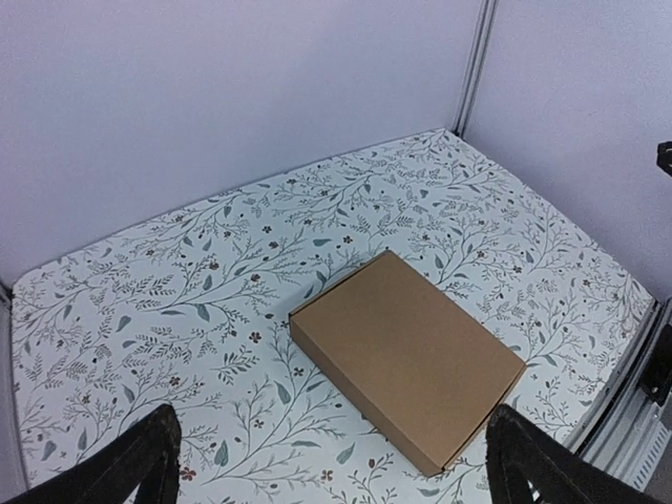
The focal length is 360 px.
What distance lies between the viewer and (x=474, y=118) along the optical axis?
3.007 ft

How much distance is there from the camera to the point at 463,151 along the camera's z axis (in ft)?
2.814

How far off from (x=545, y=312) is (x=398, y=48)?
1.974 ft

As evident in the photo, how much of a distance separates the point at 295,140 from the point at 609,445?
0.783 metres

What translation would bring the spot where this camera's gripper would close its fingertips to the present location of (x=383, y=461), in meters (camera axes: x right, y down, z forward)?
(0.060, 0.202, 0.278)

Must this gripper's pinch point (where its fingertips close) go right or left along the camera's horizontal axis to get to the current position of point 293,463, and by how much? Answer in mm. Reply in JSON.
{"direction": "left", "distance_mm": 46}

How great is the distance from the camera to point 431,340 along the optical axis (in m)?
0.420

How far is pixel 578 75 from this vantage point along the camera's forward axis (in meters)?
0.602

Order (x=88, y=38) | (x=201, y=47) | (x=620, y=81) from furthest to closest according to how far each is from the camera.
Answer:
(x=620, y=81) → (x=201, y=47) → (x=88, y=38)

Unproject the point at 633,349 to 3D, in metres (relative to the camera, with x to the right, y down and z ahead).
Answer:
(0.546, 0.186, 0.472)

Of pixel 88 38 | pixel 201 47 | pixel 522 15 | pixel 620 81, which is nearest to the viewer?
pixel 88 38

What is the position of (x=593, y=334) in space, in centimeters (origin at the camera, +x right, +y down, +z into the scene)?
(45.3, 15.2, 49.5)

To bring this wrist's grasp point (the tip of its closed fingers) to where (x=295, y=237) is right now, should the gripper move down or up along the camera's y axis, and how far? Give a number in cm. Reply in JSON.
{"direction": "up", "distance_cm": 6.8}

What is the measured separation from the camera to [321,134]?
0.739m

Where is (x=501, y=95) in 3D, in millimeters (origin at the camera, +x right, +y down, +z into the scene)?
(439, -394, 806)

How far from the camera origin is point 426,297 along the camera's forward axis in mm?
464

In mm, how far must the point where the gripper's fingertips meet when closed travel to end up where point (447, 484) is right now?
371

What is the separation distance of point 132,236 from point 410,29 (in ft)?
2.315

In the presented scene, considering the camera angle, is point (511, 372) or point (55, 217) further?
point (55, 217)

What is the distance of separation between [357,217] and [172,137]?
14.28 inches

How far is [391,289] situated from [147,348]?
1.157 ft

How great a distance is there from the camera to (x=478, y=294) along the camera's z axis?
0.549 meters

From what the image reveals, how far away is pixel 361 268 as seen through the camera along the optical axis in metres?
0.494

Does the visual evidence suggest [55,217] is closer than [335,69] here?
Yes

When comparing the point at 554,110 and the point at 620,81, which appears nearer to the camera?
the point at 620,81

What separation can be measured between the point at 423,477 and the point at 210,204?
58.2 cm

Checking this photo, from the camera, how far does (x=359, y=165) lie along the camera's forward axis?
0.779 m
